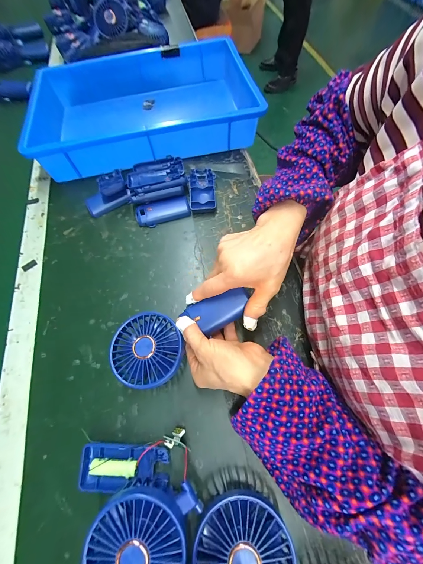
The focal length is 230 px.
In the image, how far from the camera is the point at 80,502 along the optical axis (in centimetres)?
25.2

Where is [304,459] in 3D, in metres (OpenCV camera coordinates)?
(0.083, 0.158, 0.206)

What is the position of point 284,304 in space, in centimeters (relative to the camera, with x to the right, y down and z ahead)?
(10.6, 3.3, 33.5)

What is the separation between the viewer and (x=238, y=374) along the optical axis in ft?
0.737

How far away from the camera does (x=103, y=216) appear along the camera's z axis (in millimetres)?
414

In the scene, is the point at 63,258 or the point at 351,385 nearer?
the point at 351,385

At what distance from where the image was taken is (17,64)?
68.0cm

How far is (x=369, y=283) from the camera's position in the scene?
186 millimetres

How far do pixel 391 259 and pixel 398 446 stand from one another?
13.0 cm

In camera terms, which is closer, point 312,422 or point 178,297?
point 312,422

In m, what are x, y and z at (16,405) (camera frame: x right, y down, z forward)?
(-0.244, 0.155, 0.290)

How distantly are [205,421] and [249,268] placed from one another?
193 mm

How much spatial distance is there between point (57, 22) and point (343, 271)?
116.7 centimetres

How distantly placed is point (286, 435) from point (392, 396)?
9.1 cm

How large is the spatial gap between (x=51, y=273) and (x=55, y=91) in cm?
44.3

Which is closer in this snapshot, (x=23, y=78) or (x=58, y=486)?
(x=58, y=486)

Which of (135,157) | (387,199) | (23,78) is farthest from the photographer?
(23,78)

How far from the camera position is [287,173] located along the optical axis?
0.926 feet

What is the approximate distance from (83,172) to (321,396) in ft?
1.701

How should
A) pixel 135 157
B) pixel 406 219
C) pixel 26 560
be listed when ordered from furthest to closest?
pixel 135 157 → pixel 26 560 → pixel 406 219

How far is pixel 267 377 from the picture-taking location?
0.209 meters

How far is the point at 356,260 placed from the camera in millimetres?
195

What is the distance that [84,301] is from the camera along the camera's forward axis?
35.0 cm
